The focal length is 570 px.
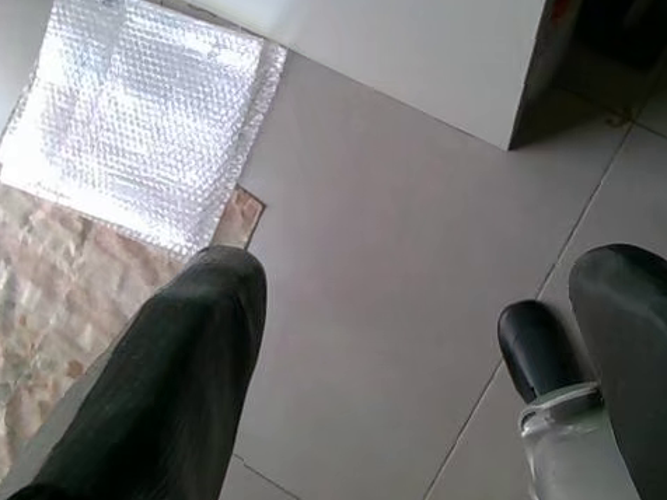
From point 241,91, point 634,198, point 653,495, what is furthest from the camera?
point 241,91

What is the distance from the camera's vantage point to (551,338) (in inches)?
23.24

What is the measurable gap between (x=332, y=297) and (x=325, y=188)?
0.130 meters

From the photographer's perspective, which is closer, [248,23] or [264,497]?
[248,23]

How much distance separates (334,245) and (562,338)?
277 mm

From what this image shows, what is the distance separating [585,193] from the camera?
0.601 metres

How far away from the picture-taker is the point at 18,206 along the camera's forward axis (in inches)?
31.46

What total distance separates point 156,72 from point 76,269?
27.8cm

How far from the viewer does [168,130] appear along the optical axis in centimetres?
71.4

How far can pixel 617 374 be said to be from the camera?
0.278ft

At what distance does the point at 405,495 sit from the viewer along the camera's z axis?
0.673 metres

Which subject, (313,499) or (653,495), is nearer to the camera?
(653,495)

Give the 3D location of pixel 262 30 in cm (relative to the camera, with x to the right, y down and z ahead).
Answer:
(-7.5, -23.6, 61.6)

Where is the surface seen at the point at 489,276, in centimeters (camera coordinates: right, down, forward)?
(17.7, 3.1, 63.4)

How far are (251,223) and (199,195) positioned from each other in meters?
0.074

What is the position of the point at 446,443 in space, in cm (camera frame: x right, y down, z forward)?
(13.2, 22.5, 65.7)

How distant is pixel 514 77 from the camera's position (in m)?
0.329

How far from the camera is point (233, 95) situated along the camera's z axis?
27.06 inches

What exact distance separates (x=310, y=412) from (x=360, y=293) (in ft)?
0.523

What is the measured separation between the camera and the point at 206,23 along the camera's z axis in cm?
68.7

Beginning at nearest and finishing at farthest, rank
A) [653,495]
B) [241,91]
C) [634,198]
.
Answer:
1. [653,495]
2. [634,198]
3. [241,91]

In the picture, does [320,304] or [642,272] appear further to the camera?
[320,304]

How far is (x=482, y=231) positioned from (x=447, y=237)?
0.131ft
